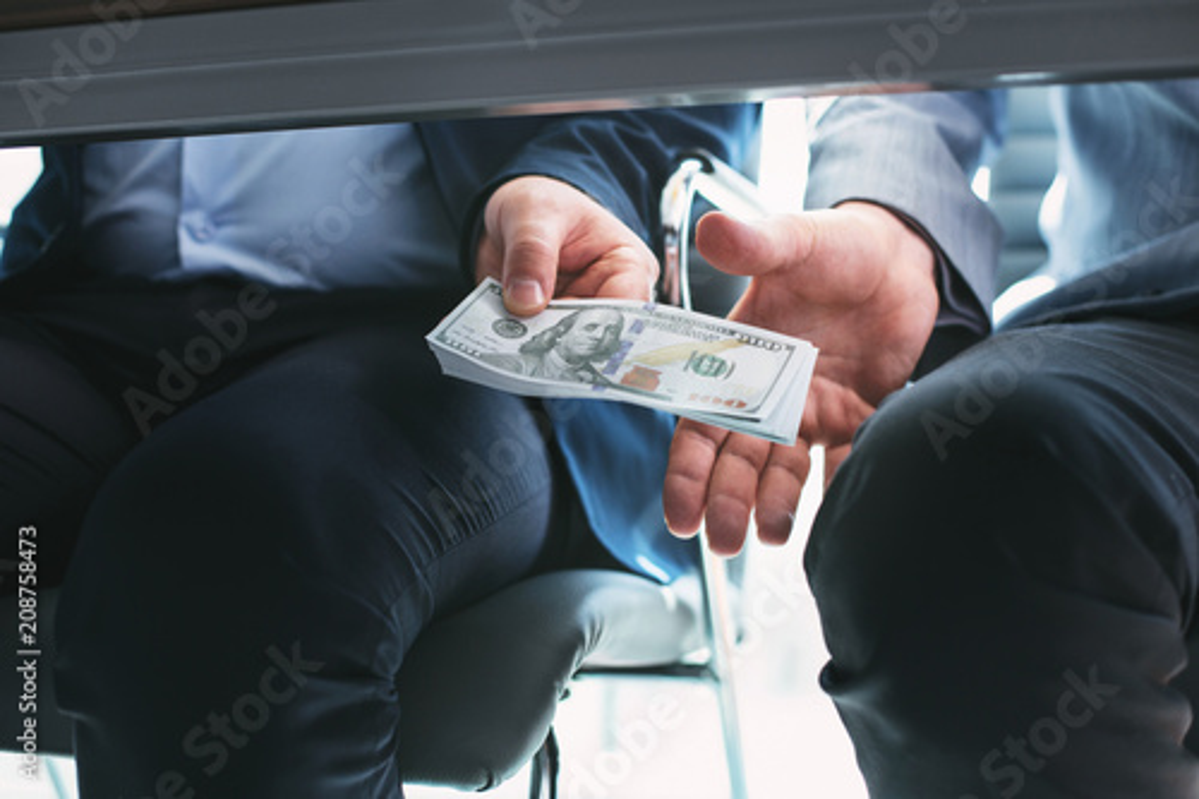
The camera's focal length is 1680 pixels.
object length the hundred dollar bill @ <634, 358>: 6 inches
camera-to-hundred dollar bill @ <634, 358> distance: 27 inches
